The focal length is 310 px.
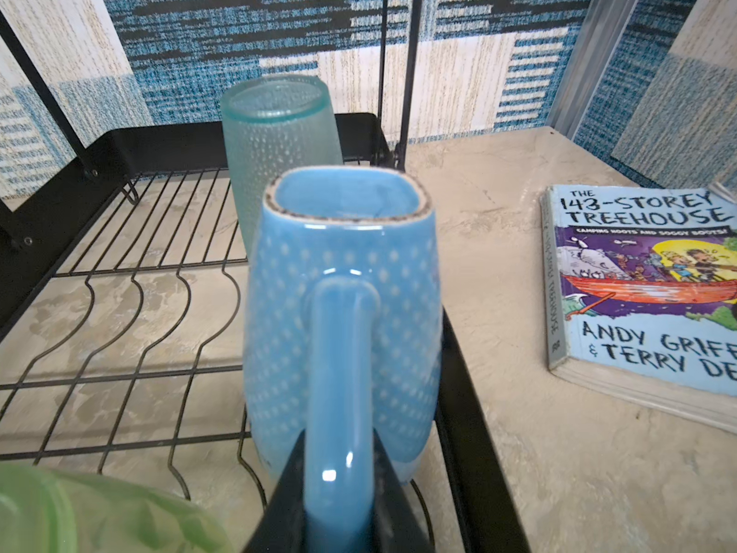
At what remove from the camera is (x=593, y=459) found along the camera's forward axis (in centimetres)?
18.5

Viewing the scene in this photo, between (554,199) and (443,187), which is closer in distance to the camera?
(554,199)

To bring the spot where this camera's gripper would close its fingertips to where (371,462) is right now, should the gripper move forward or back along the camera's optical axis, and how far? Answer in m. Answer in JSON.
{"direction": "back", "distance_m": 0.021}

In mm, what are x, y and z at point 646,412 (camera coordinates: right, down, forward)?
(165, 76, 205)

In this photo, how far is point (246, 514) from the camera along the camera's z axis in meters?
0.15

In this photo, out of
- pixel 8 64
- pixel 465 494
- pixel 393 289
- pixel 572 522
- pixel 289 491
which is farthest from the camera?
pixel 8 64

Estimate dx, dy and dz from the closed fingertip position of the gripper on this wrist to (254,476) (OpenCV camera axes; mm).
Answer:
(-51, 48, 64)

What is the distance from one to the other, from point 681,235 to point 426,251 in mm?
289

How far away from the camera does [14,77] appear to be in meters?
0.30

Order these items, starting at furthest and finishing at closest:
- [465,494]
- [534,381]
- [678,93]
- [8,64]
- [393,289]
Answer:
[678,93]
[8,64]
[534,381]
[465,494]
[393,289]

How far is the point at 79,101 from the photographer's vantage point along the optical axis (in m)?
0.33

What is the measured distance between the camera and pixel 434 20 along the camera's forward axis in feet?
1.24

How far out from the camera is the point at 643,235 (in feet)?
0.91

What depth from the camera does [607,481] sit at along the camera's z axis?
17.9 cm

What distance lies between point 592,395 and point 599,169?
0.961ft

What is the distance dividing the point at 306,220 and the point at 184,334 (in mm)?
181

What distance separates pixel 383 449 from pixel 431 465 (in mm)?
112

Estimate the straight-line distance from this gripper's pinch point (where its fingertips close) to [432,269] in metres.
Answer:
0.06

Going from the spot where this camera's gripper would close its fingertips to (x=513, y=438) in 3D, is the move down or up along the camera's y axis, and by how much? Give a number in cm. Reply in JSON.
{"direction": "down", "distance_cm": 3.7}

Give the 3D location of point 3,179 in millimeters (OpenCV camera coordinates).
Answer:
(-468, -115, 350)

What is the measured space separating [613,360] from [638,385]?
18 mm

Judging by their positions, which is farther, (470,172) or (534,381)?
(470,172)

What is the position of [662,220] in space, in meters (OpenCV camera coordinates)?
(0.245, -0.045, 0.288)

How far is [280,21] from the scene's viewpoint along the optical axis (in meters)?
0.34

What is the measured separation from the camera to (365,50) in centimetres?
37.7

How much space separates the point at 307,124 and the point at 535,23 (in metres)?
0.41

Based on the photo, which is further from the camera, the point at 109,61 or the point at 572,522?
the point at 109,61
